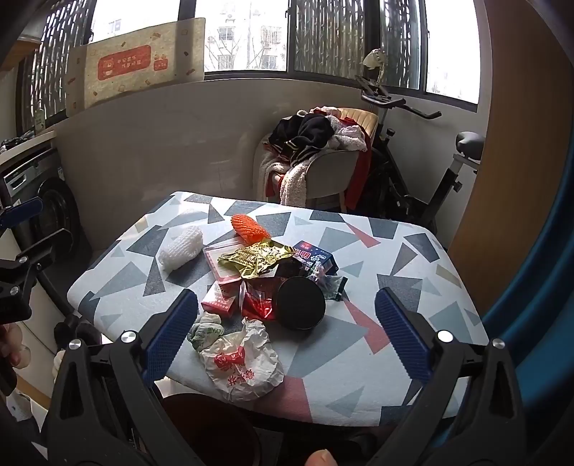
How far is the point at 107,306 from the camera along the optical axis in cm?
33.8

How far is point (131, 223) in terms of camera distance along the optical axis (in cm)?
127.9

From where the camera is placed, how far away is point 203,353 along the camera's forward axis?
0.279m

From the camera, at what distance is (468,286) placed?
0.548m

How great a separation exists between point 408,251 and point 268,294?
1.312 feet

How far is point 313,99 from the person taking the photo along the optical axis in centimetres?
132.4

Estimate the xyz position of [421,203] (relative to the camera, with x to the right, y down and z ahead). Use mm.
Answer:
(723, -141, 1031)

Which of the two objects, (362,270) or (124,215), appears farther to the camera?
(124,215)

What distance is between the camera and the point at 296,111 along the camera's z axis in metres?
1.330

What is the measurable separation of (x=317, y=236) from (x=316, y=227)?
0.157 feet

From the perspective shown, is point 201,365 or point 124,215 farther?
point 124,215

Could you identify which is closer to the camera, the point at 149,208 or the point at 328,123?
the point at 328,123

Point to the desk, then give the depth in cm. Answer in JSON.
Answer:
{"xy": [376, 344], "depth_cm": 31.8}

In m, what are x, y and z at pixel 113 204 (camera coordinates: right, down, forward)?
(-1.161, -0.168, 1.139)

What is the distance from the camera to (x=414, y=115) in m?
1.148

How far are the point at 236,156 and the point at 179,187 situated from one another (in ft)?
1.399

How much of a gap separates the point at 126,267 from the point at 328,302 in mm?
490

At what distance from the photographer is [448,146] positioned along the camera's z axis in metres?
0.981
